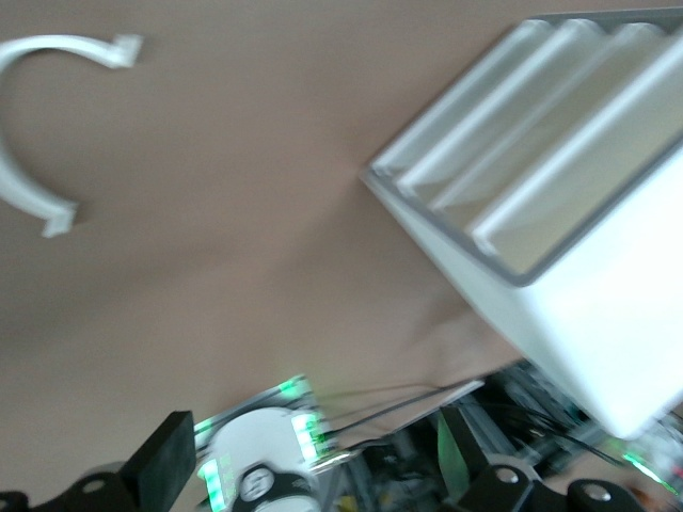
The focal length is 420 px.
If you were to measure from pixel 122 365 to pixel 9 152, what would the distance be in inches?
10.71

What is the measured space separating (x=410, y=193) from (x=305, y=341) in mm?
286

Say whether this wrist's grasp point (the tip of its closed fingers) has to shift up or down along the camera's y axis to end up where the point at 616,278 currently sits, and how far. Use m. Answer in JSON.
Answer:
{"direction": "up", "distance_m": 0.049}

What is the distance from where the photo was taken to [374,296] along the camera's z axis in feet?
2.022

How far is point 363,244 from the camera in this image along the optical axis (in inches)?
22.23

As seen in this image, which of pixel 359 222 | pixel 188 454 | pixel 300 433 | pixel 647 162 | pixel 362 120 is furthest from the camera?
pixel 300 433

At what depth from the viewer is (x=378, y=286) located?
61.0 cm

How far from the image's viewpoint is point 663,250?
310mm

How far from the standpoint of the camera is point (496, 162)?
0.381 m

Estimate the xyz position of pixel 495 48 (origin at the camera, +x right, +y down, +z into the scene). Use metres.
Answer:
(0.179, -0.252, 0.488)

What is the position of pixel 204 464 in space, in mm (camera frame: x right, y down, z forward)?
(-216, 313, 630)

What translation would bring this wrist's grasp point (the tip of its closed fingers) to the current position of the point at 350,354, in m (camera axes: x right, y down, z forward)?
(0.019, 0.087, 0.492)

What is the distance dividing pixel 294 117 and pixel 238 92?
0.063m

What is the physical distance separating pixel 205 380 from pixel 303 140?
353 millimetres

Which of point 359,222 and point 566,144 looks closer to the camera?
point 566,144

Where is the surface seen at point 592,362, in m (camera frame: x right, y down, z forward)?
(0.213, 0.087, 0.352)

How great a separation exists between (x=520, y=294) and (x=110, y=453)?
1.921 ft

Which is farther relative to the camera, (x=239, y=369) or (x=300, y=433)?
(x=300, y=433)

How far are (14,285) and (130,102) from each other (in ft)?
0.744

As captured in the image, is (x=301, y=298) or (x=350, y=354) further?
(x=350, y=354)

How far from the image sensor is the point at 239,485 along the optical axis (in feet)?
1.830

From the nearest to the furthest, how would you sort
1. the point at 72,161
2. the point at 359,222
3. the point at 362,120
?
the point at 72,161 < the point at 362,120 < the point at 359,222

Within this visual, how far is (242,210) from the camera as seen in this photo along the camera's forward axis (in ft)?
1.567

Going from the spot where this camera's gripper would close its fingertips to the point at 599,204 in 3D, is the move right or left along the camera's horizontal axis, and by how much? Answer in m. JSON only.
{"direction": "right", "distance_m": 0.186}

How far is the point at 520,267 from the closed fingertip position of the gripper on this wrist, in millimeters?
202

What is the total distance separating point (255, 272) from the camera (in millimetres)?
523

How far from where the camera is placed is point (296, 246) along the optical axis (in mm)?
527
